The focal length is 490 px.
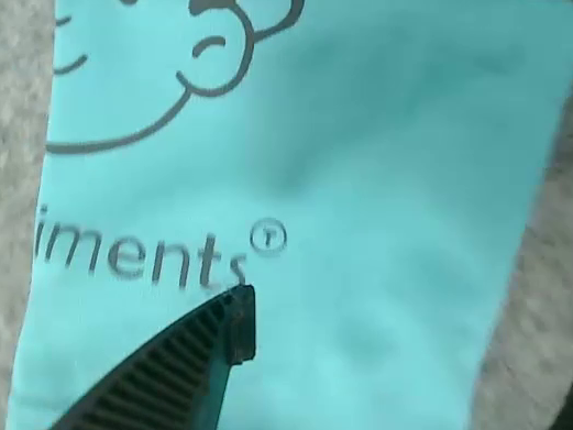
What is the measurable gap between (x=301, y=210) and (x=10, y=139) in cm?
11.5

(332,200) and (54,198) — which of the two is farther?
(54,198)

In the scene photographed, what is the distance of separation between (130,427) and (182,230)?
0.09 metres

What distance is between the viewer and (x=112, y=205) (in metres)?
0.18

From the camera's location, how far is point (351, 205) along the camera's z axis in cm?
16.9

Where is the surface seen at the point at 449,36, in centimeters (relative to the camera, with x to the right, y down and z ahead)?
(5.0, -5.5, 15.3)

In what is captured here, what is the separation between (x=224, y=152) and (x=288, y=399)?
96 millimetres

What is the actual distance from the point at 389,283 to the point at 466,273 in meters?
0.03

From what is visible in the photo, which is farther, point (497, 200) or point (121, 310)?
point (121, 310)

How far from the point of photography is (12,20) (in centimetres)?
18.0

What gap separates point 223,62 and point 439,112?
0.07 metres

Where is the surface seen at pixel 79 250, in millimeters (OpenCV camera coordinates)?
(-79, 13, 190)

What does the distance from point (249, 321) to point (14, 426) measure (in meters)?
0.15

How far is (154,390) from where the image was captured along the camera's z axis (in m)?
0.09

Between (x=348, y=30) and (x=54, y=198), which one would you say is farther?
(x=54, y=198)

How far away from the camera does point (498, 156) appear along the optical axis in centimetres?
15.7

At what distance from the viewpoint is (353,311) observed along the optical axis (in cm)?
17.6

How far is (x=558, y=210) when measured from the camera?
0.518 ft

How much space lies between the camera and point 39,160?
0.19 meters

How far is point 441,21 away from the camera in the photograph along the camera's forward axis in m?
0.15

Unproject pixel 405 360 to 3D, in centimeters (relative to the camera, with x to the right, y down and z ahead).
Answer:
(4.2, 5.2, 17.6)
